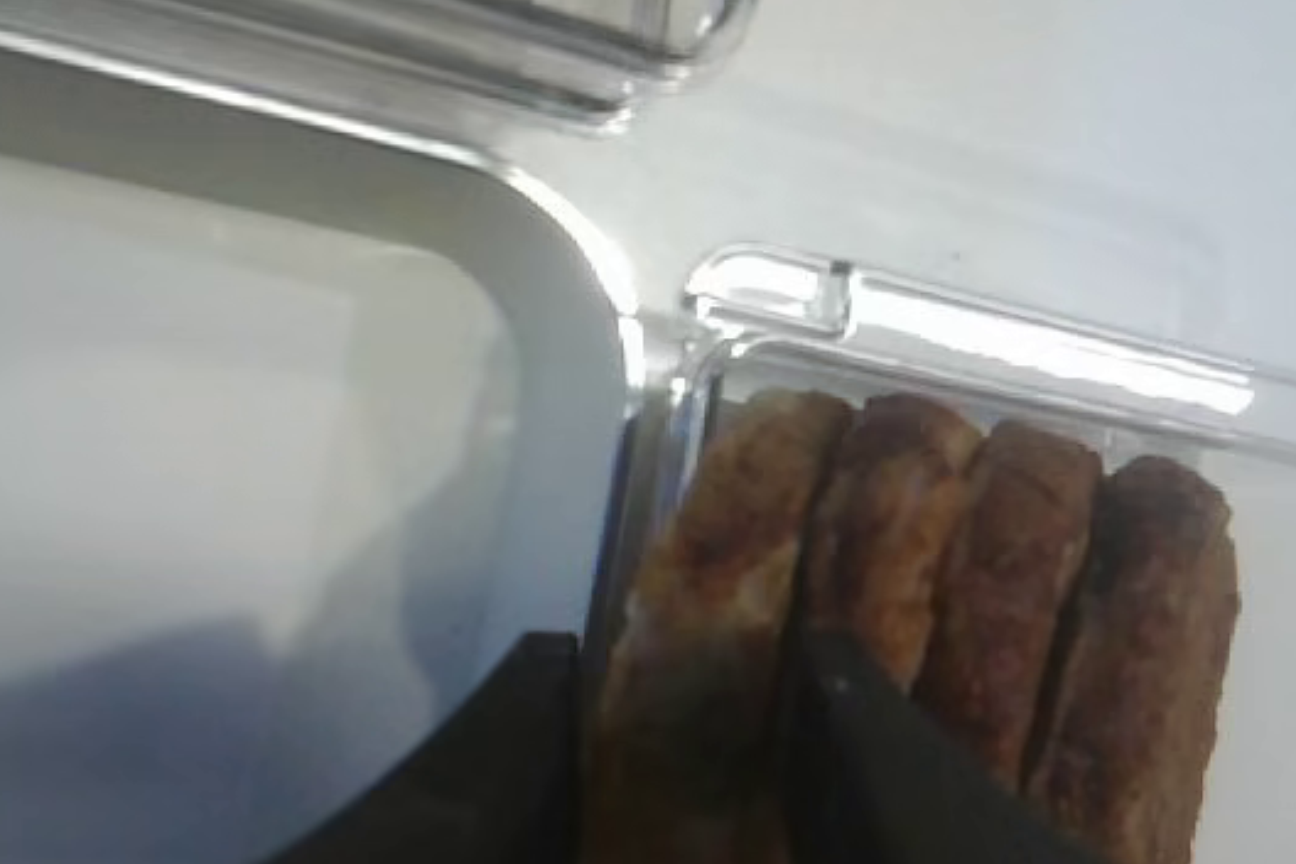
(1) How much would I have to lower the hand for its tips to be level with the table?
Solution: Approximately 6.7 cm
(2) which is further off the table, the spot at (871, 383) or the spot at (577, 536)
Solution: The spot at (871, 383)
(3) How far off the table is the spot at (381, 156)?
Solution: Approximately 2.1 cm
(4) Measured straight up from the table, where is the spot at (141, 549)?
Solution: Approximately 0.0 cm
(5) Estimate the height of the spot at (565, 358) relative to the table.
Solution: Approximately 1.5 cm
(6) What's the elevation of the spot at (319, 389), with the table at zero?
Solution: Approximately 0.0 cm
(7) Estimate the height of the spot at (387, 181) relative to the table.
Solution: Approximately 1.7 cm
